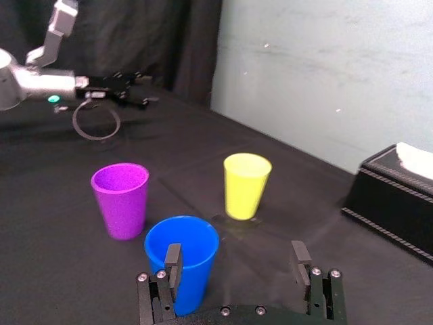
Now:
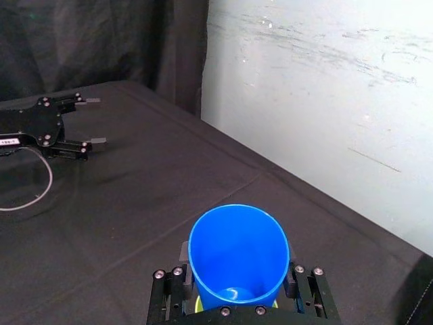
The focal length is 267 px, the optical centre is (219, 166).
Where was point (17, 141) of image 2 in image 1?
[104, 95]
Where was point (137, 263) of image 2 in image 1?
[179, 174]
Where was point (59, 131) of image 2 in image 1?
[130, 91]
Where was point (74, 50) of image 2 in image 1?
[115, 57]
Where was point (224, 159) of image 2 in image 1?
[232, 131]
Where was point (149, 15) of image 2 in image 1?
[173, 35]
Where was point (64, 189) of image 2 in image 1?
[120, 140]
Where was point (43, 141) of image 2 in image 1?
[120, 95]
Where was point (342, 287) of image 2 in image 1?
[314, 191]
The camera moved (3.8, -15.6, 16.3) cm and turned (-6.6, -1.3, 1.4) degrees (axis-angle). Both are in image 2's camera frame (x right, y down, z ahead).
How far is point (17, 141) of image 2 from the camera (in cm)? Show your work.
Match in image 1: (104, 95)
Lens distortion: small
With the camera's turn undone = (104, 95) rotated by (6.6, 1.3, -1.4) degrees = (105, 65)
Disparity in x = 105 - 17 = 88 px
Pixels from centre = 105 - 219 = -114 px
Depth = (focal length × move right - pixels from centre × move ahead) / disparity = (267 × 3.8 - (-114) × 16.3) / 88 = (1014.6 - (-1858.2)) / 88 = 2872.8 / 88 = 32.6 cm
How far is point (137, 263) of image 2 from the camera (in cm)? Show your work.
Match in image 1: (179, 174)
Lens distortion: small
With the camera's turn undone = (179, 174) rotated by (6.6, 1.3, -1.4) degrees = (185, 144)
Disparity in y = 144 - 263 = -119 px
Pixels from centre = 144 - 166 = -22 px
Depth = (focal length × move down - pixels from centre × move ahead) / disparity = (267 × (-15.6) - (-22) × 16.3) / (-119) = (-4165.2 - (-358.6)) / (-119) = -3806.6 / (-119) = 32.0 cm
